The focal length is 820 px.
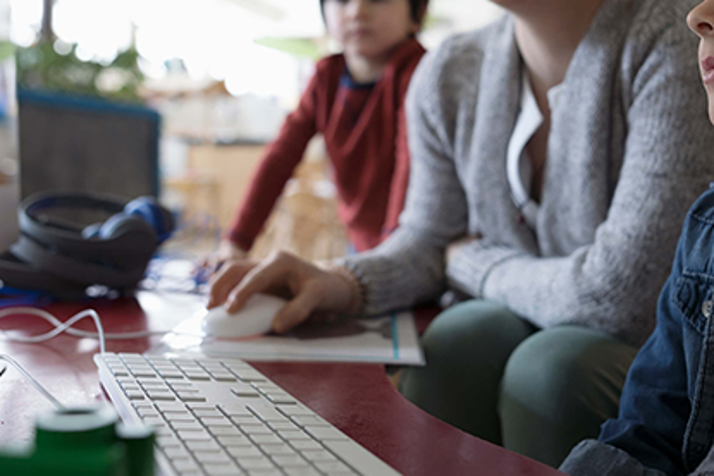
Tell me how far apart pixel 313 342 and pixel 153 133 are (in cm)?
115

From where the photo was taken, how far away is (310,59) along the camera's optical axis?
10287 millimetres

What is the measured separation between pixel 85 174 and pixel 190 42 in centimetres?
812

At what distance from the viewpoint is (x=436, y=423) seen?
559 millimetres

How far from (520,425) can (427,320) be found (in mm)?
230

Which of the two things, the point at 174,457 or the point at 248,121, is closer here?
the point at 174,457

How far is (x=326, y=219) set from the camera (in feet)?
14.6

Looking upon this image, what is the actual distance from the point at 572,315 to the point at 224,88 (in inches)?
216

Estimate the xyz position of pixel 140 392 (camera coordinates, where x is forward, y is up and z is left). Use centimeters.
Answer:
(54, -10, 14)

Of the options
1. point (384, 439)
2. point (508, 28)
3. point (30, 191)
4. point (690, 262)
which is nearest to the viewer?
point (384, 439)

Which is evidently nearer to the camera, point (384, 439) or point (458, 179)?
point (384, 439)

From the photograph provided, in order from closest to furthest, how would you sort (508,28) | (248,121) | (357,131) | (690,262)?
(690,262) → (508,28) → (357,131) → (248,121)

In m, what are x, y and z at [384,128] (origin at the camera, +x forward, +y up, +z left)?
(1.90, 0.26, -0.06)

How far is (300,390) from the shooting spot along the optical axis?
2.07 ft

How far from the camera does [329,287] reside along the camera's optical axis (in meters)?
0.91

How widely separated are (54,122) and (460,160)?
2.85 ft

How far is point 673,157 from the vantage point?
0.89m

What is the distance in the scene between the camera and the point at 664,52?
93 cm

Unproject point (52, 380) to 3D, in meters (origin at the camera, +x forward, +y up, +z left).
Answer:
(0.63, -0.11, 0.23)

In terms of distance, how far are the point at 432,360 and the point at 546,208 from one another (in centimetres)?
29

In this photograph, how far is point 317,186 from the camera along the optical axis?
5.23 m

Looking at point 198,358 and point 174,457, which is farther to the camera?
point 198,358

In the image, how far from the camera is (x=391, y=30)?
6.49 ft
